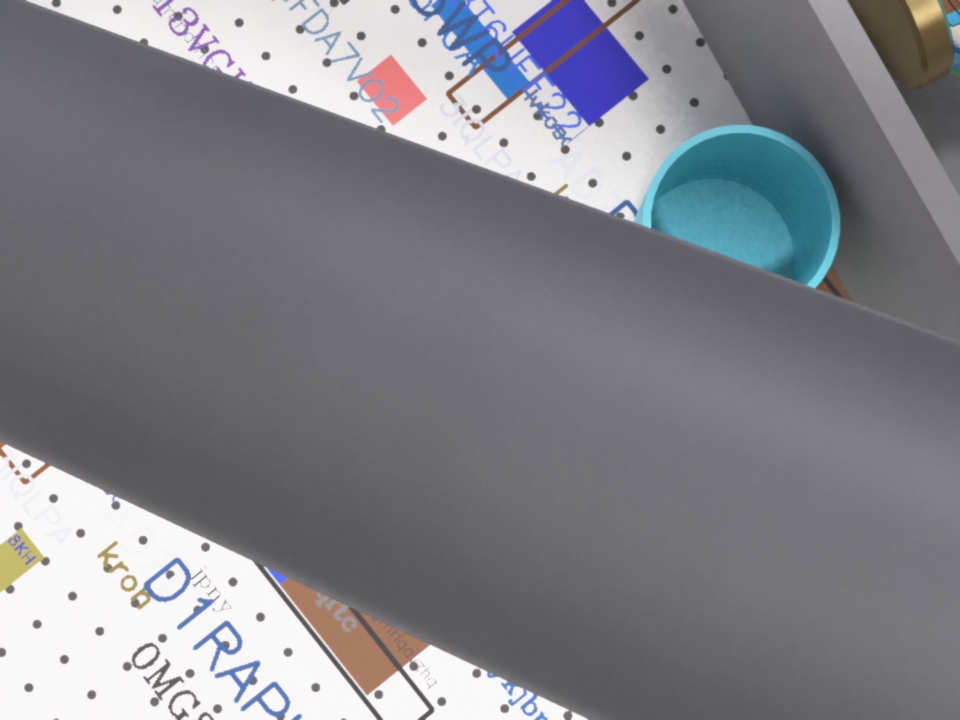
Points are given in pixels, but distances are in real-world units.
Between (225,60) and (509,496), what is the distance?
0.64m

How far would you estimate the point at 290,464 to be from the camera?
0.26 m

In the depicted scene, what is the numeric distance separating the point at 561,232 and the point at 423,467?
36 millimetres

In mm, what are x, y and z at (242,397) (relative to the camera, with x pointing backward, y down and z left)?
(-264, 5, 31)

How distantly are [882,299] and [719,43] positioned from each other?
0.13 meters

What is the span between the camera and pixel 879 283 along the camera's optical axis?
0.80 metres

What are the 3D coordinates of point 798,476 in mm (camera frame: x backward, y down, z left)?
(-237, 13, -37)

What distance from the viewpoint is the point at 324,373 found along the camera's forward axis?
259 millimetres

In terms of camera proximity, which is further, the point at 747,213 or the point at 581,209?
the point at 747,213

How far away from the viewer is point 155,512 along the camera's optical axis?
0.968 ft

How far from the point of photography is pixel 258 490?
0.27 m

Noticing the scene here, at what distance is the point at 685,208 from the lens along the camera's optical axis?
2.808 feet

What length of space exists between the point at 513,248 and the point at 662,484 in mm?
38

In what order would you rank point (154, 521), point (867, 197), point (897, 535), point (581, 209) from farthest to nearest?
1. point (154, 521)
2. point (867, 197)
3. point (581, 209)
4. point (897, 535)

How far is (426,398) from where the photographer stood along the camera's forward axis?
0.833 feet

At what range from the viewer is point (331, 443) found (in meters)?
0.26

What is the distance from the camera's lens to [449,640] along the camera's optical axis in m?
0.27

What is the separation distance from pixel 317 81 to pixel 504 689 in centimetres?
26.5

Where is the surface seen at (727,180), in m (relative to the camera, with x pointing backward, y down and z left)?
(-0.857, -0.075, -0.103)

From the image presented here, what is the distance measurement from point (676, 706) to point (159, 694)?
2.033 feet

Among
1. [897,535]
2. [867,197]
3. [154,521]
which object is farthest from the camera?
[154,521]

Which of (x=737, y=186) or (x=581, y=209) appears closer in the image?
(x=581, y=209)

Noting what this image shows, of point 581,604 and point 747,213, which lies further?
point 747,213
